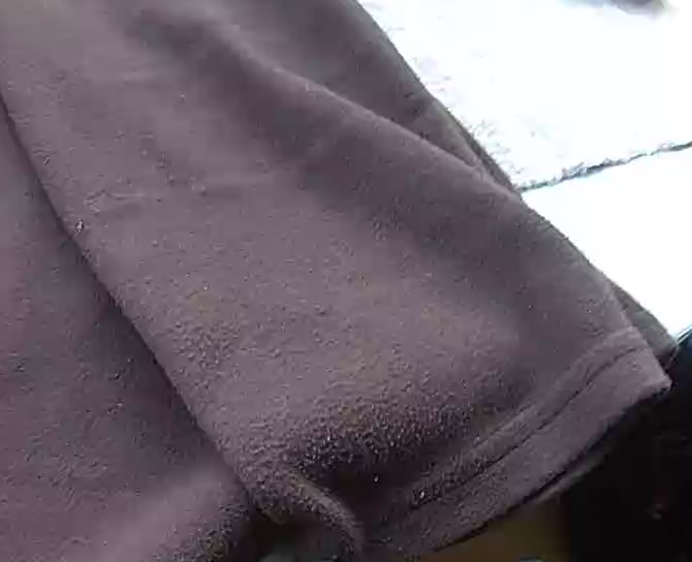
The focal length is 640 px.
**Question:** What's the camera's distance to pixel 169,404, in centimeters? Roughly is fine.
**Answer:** ~13 cm

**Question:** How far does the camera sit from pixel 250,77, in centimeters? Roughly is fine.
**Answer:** ~16 cm

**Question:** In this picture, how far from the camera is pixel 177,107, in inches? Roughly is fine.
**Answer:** ~6 in

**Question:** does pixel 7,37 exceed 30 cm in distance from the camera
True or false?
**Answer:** False

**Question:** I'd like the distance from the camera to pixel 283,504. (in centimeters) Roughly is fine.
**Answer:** ~11 cm

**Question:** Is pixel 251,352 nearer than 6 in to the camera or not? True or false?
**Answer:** True

